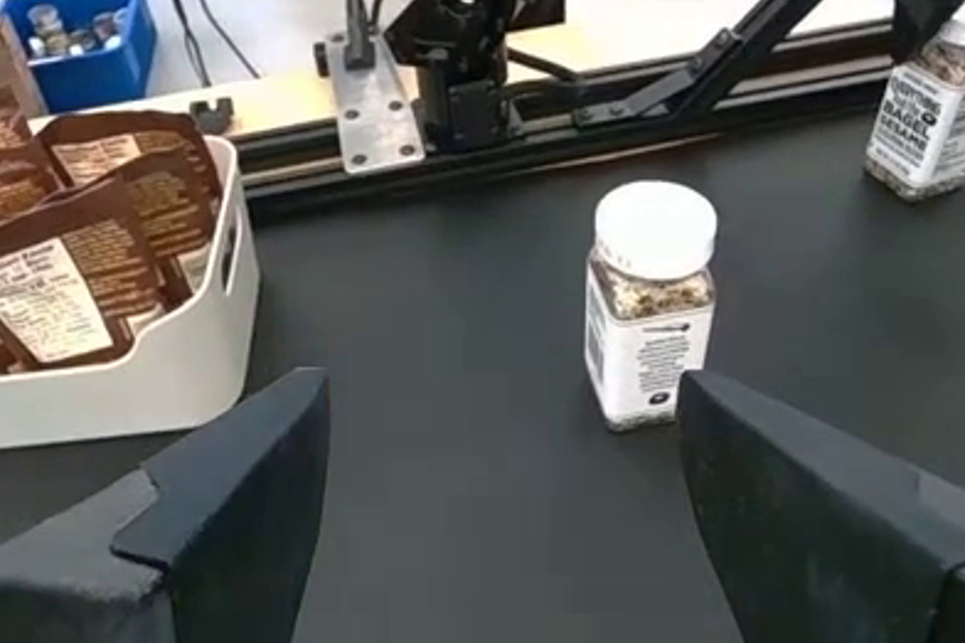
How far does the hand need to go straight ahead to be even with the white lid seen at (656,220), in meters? 0.197
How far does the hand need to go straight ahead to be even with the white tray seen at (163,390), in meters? 0.225
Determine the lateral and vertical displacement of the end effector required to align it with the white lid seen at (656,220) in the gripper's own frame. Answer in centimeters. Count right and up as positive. 7.3, -2.8
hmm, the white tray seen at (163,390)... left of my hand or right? left
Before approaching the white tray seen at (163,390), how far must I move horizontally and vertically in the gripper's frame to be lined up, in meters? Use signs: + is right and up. -0.134, -0.116
